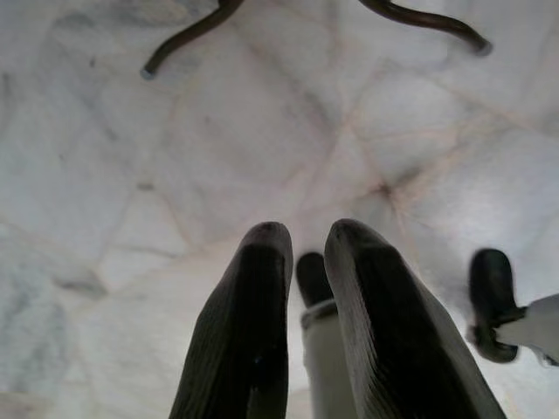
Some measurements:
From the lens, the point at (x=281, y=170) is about 0.668m away.
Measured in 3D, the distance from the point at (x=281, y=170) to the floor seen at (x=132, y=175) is 0.301m.
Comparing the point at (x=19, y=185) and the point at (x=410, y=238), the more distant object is the point at (x=19, y=185).
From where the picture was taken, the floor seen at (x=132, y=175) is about 0.707m away.
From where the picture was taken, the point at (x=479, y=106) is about 0.633m away.
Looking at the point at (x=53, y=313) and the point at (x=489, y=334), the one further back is the point at (x=53, y=313).
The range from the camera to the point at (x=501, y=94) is 0.630m.
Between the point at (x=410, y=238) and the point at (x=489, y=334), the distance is 0.193m.
